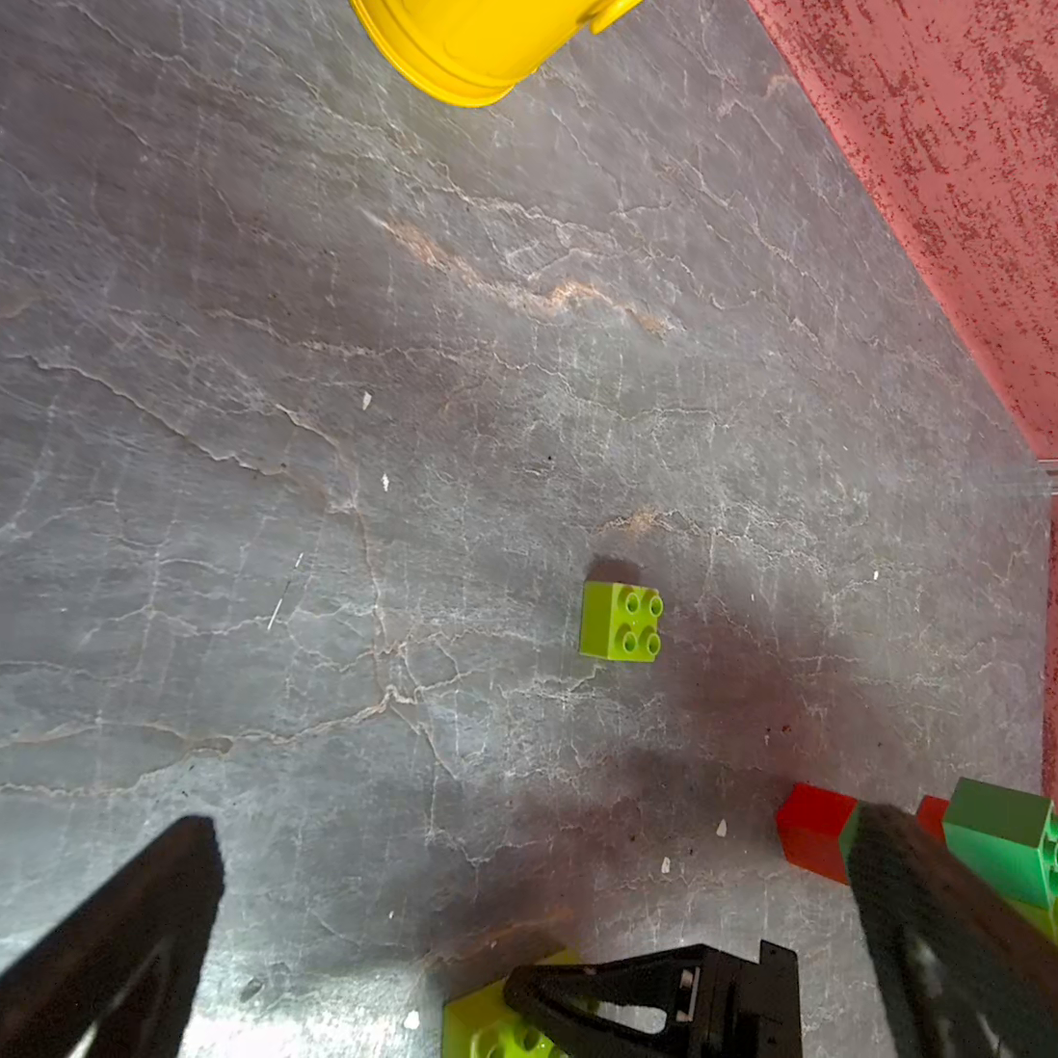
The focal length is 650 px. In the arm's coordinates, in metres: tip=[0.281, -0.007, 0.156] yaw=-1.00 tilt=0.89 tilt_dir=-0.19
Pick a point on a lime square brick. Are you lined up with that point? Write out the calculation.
Lime square brick: pixel (624, 610)
Spot straight below the gripper: (242, 694)
Gap right in the image ≈ 0.153 m
Gap up in the image ≈ 0.018 m
Image right, in the arm's axes = (cos(yaw), sin(yaw)) = (cos(-1.00), sin(-1.00)) = (0.540, -0.841)
Image up, in the arm's axes = (-sin(yaw), cos(yaw)) = (0.841, 0.540)
Move = gap right × image right + gap up × image up = 0.153 × (0.540, -0.841) + 0.018 × (0.841, 0.540) = (0.098, -0.119) m
Goal = tip + move = (0.281, -0.007) + (0.098, -0.119) = (0.379, -0.126) m
Distance to move = √(0.098² + (-0.119)²) = 0.154 m
Lined up (within 0.02 m)? 0.154 ≥ 0.02, so no
